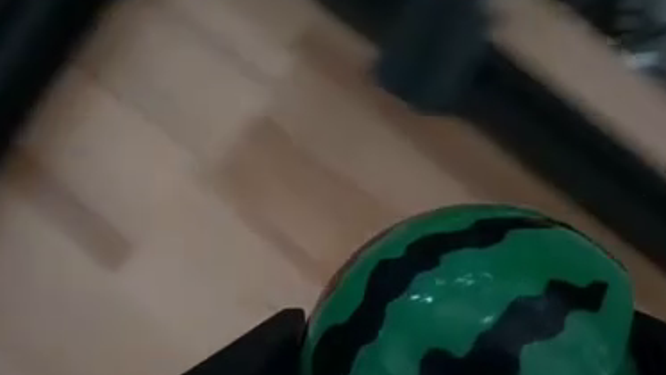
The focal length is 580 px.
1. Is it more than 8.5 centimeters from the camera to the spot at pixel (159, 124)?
yes
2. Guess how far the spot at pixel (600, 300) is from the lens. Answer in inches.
3.0 inches
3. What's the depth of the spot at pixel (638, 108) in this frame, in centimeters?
14.8 centimeters
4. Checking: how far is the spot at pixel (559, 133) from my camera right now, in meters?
0.152 meters
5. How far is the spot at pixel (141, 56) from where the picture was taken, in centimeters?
19.9 centimeters
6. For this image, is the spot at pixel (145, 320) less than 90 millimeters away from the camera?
no
